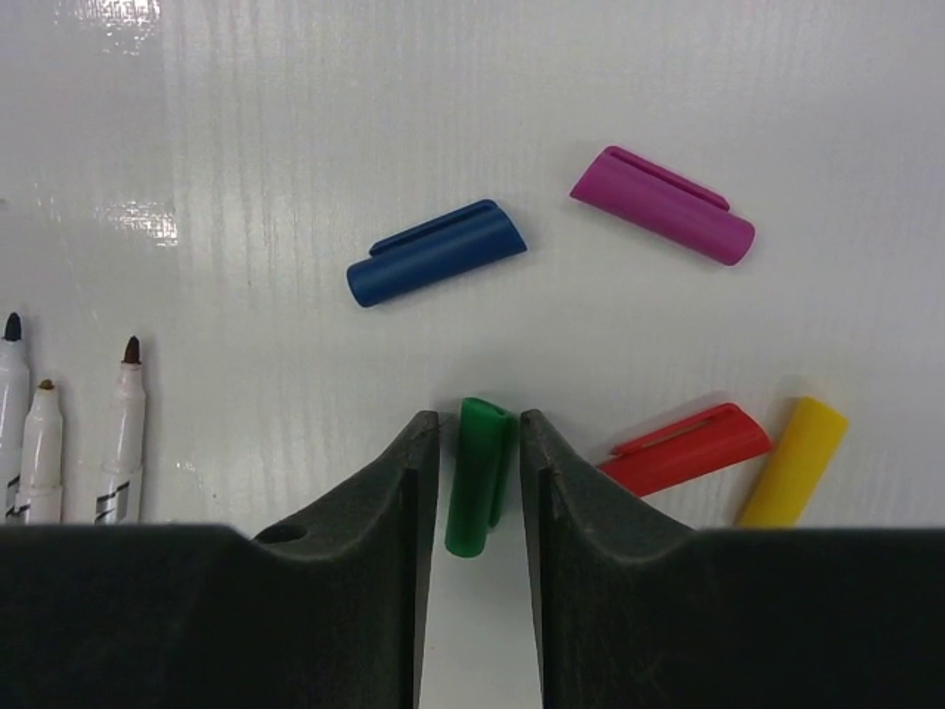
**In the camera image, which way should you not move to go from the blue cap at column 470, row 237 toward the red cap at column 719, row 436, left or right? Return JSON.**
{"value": "left"}

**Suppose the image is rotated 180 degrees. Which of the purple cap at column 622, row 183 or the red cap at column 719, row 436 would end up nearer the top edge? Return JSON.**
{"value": "the red cap"}

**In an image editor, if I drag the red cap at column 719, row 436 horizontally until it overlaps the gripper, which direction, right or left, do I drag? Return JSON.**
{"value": "left"}

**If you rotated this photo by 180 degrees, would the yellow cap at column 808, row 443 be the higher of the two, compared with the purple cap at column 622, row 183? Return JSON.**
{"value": "yes"}

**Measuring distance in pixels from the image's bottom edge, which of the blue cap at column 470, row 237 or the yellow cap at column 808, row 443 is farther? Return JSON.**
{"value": "the blue cap"}

